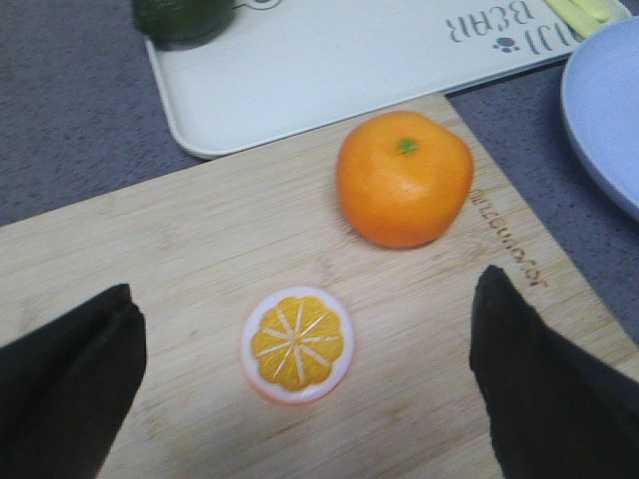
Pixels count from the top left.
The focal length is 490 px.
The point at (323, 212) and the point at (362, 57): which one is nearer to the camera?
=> the point at (323, 212)
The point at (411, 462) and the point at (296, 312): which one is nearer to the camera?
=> the point at (411, 462)
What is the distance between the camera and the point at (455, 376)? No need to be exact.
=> around 241 mm
